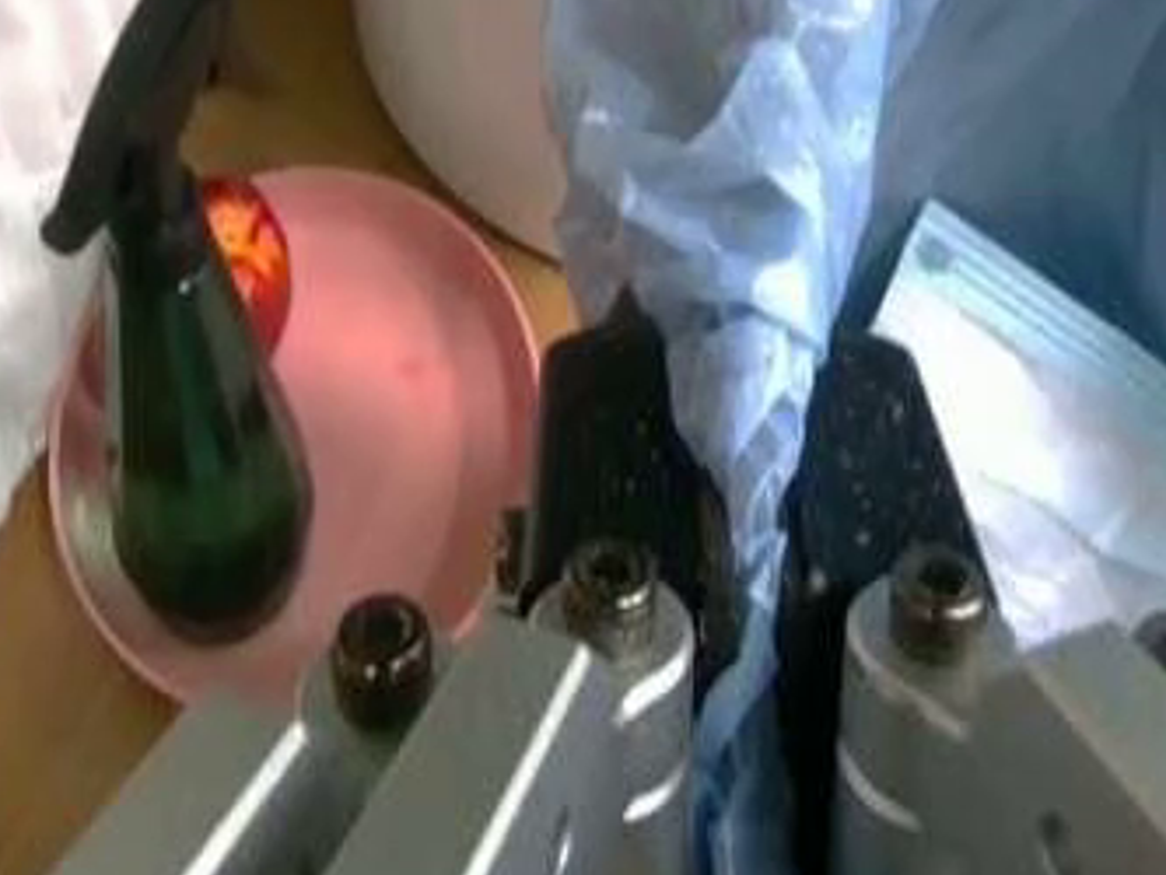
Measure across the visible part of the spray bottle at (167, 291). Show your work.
Real span ≈ 21.2 cm
Opposite edges: (137, 0), (205, 641)
Apparent span = √((205 − 137)² + (641 − 0)²) = 645 px
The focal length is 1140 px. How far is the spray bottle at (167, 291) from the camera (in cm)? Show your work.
Depth = focal length × real span ÷ apparent span = 1140 × 21.2 ÷ 645 = 37.5 cm
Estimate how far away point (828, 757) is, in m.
0.10
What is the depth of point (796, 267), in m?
0.11
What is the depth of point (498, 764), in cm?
7.7
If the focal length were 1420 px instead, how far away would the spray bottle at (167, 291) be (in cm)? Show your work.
Depth = focal length × real span ÷ apparent span = 1420 × 21.2 ÷ 645 = 46.7 cm
